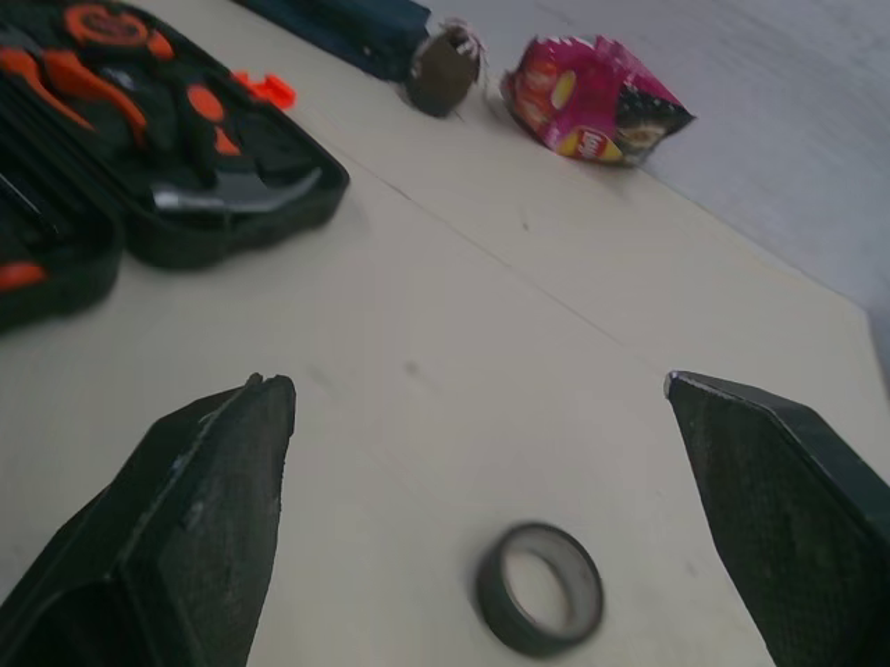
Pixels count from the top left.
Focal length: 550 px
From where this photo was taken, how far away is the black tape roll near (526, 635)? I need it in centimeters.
Approximately 20.5 centimeters.
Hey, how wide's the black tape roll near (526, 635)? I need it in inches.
Just about 1.9 inches.
